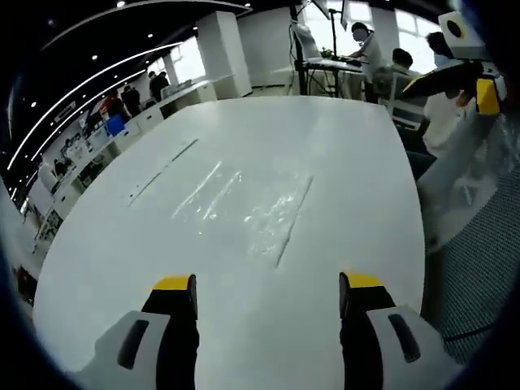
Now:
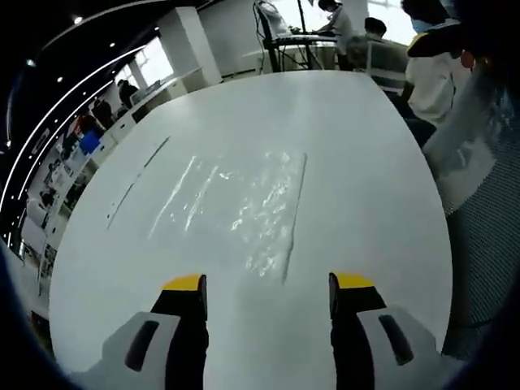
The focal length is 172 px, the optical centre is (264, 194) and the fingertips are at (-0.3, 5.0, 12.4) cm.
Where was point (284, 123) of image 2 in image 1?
[300, 146]
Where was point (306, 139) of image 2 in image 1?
[316, 162]
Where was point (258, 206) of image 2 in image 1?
[267, 208]
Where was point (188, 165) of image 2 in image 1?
[215, 167]
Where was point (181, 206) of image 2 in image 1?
[203, 200]
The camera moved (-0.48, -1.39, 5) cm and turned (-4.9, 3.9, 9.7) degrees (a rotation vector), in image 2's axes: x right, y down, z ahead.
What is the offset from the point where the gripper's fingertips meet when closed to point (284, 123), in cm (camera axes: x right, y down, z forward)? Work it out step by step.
In image 1: (300, 146)
Lens distortion: small
Corrected for the turn = (300, 146) rotated by (4.9, -3.9, -9.7) degrees = (279, 126)
Parallax in x = 279 − 284 = -5 px, too small to triangulate
Estimated depth ≈ 30.2 cm
Right of the camera ≈ 3.8 cm
Down from the camera ≈ -13.3 cm
From the fingertips = (right, down, depth) − fingertips = (3.8, -13.3, 30.2) − (-0.3, 5.0, 12.4) = (4.1, -18.3, 17.8) cm
Between the fingers? no
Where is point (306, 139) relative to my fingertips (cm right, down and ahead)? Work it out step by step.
In image 1: (316, 162)
Lens distortion: small
Corrected for the turn = (316, 162) rotated by (4.9, -3.9, -9.7) degrees = (297, 140)
Parallax in x = 297 − 306 = -9 px, too small to triangulate
Estimated depth ≈ 25.9 cm
Right of the camera ≈ 6.8 cm
Down from the camera ≈ -8.9 cm
From the fingertips = (right, down, depth) − fingertips = (6.8, -8.9, 25.9) − (-0.3, 5.0, 12.4) = (7.1, -13.9, 13.5) cm
Between the fingers? no
